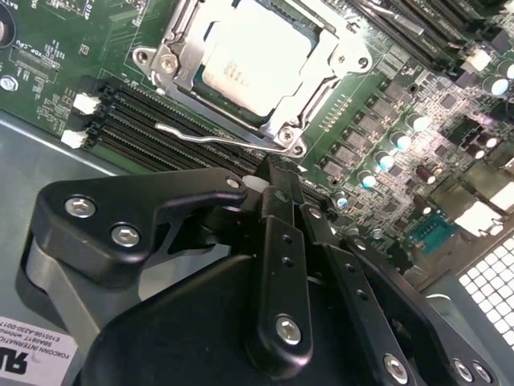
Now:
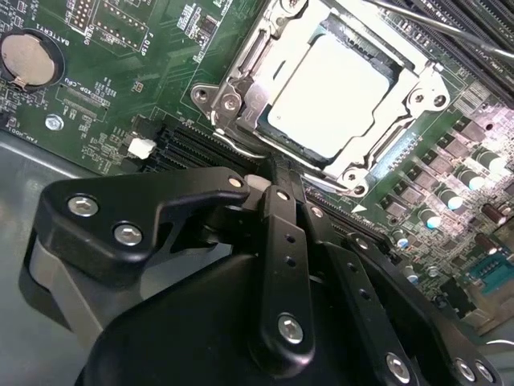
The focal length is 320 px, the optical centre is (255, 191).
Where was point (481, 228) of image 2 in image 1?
[418, 190]
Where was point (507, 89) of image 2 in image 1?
[423, 52]
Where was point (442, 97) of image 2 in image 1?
[365, 60]
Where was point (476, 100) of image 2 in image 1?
[397, 62]
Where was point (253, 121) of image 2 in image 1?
[189, 80]
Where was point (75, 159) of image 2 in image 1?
[31, 119]
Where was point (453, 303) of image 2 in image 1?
[395, 263]
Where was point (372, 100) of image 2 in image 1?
[297, 60]
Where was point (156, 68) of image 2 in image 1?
[99, 31]
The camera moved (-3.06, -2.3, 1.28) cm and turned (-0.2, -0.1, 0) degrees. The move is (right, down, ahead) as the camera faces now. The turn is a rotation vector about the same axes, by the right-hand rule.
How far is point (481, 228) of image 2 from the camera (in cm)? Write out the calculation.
Match in image 1: (418, 190)
Lens distortion: small
Corrected for the turn = (418, 190) rotated by (0.2, 0.1, 0) degrees = (419, 189)
Disparity in x = 419 - 481 = -62 px
Pixels from centre = 419 - 255 = 164 px
Depth = (focal length · move right - pixels from centre · move ahead) / disparity = (320 · (-3.06) - 164 · 1.28) / (-62) = (-979.2 - 209.92) / (-62) = -1189.12 / (-62) = 19.2 cm
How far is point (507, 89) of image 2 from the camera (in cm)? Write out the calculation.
Match in image 1: (423, 52)
Lens distortion: small
Corrected for the turn = (423, 52) rotated by (0.2, 0.1, 0) degrees = (424, 51)
Disparity in x = 424 - 507 = -83 px
Pixels from centre = 424 - 255 = 169 px
Depth = (focal length · move right - pixels from centre · move ahead) / disparity = (320 · (-3.06) - 169 · 1.28) / (-83) = (-979.2 - 216.32) / (-83) = -1195.52 / (-83) = 14.4 cm
